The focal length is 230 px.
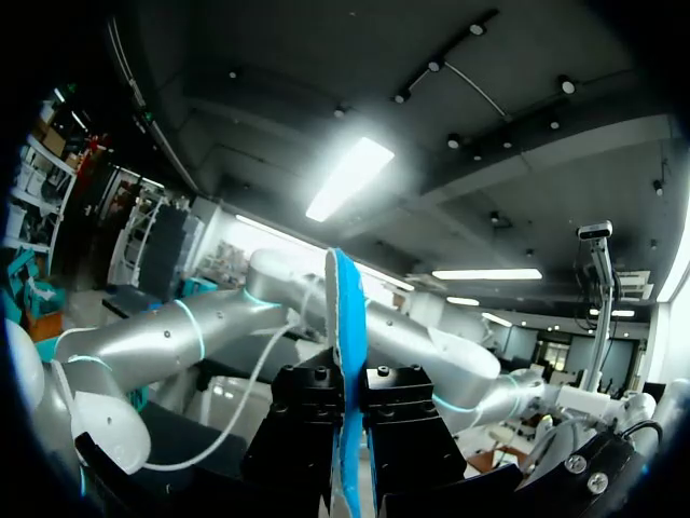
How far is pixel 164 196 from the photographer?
3.93 metres

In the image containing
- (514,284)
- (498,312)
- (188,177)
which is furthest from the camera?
(498,312)

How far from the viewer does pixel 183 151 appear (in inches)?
129.45

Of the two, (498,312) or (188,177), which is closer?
(188,177)

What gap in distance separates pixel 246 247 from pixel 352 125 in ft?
13.22

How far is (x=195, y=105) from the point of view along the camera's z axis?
6.714 feet

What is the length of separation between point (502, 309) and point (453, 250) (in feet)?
11.10

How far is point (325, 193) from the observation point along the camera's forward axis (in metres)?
2.81

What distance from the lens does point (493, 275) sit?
3521 mm

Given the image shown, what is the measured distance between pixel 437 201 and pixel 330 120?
161.8cm

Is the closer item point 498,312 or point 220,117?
point 220,117

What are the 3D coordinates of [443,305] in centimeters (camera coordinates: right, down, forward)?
(248.5, 109.9, 571.2)

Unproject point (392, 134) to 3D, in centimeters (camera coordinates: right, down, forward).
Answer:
(46.7, -145.5, 221.8)

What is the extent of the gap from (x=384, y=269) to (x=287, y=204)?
9.124ft

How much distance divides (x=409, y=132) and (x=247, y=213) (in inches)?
164.57

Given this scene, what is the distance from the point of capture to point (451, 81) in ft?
4.29

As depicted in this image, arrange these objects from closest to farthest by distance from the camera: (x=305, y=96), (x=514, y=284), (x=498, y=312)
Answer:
(x=305, y=96) → (x=514, y=284) → (x=498, y=312)

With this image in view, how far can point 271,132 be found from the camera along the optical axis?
266.8 centimetres

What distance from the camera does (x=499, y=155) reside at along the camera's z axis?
1.51 m

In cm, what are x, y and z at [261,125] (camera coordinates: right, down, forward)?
(-122.7, -190.6, 252.6)

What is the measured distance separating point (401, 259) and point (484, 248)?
2.35 m

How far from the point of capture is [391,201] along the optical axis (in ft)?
10.97

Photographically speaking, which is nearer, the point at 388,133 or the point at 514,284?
the point at 388,133
